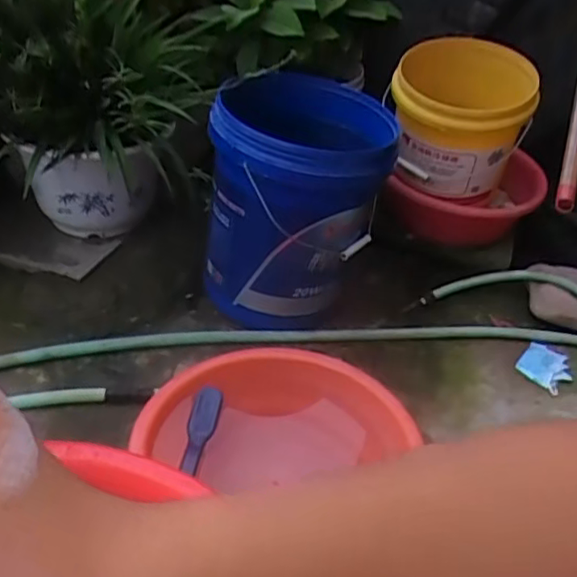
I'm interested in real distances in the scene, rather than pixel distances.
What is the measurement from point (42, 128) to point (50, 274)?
0.853ft

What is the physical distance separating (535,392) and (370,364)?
279 mm

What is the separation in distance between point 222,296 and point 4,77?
1.663 feet

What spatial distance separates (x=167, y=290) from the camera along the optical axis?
1.141m

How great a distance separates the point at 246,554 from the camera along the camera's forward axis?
0.198 meters

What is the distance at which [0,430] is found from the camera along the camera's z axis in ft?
0.579

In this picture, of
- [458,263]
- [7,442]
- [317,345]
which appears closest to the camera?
[7,442]

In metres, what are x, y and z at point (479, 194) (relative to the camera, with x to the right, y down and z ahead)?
(0.371, -0.183, 1.198)

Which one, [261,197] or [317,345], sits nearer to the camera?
[261,197]

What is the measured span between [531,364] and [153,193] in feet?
2.439

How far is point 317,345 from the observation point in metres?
1.084

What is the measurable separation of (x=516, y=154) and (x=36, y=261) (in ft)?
3.008

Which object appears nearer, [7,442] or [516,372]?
[7,442]

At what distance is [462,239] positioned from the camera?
4.165 ft

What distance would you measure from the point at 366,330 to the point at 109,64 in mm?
643

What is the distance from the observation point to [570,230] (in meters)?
1.299

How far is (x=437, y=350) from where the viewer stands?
110.7 cm

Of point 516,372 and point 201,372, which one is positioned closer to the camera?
point 201,372

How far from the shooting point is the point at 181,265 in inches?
44.74

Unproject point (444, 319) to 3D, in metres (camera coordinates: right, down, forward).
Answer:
(0.295, 0.059, 1.163)

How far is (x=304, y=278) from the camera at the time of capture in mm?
1041

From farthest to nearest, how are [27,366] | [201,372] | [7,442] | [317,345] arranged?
[317,345], [27,366], [201,372], [7,442]

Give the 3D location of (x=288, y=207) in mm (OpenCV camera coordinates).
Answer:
(-1, -122, 931)
